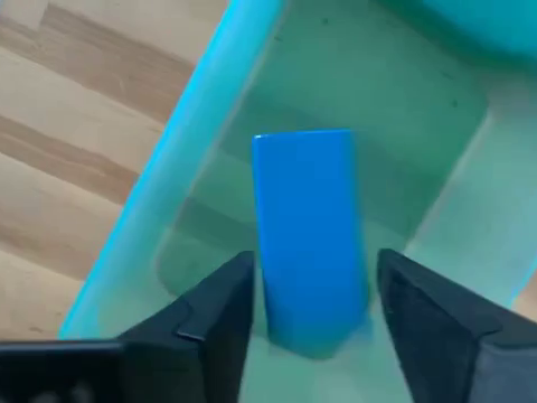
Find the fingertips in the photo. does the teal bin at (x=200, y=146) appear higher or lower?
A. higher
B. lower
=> A.
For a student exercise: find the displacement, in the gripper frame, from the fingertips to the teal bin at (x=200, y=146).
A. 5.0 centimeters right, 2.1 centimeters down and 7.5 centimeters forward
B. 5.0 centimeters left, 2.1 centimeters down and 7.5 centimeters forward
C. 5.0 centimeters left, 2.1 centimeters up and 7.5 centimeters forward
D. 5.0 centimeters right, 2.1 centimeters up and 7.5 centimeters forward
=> C.
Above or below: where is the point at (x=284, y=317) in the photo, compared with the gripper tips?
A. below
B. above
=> A.
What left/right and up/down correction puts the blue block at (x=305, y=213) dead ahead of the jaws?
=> 0.5 centimeters left and 1.9 centimeters up
